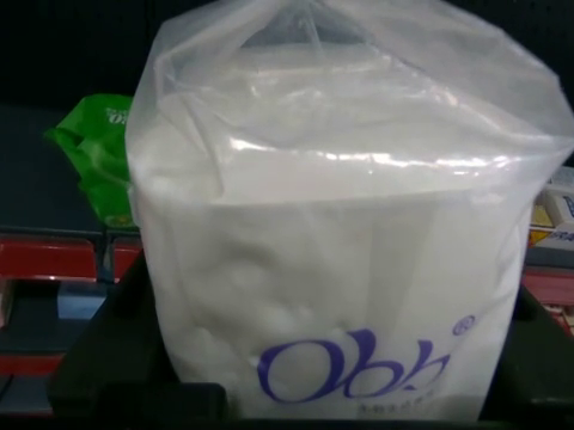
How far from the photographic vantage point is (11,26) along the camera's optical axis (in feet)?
1.407

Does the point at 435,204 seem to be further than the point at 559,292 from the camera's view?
No

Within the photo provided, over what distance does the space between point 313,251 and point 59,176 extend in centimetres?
36.3

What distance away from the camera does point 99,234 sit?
12.97 inches

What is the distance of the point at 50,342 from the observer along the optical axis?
644 mm

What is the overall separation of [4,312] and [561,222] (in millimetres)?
790

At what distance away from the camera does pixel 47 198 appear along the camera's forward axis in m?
0.337

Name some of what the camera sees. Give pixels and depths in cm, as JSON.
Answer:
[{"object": "white tissue pack", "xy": [349, 239], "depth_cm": 6.0}]

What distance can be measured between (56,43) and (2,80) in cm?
8.0

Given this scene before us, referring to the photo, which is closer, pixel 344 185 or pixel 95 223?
pixel 344 185

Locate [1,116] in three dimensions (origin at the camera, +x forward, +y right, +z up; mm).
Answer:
(373, -278, 96)

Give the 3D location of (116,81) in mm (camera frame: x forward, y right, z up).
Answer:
(456, -201, 157)

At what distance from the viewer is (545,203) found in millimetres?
414

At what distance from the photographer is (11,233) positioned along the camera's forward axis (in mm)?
313

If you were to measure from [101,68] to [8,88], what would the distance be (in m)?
0.100

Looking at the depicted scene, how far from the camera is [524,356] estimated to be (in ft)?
0.255

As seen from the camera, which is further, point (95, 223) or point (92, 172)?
point (95, 223)

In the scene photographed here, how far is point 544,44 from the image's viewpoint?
543mm
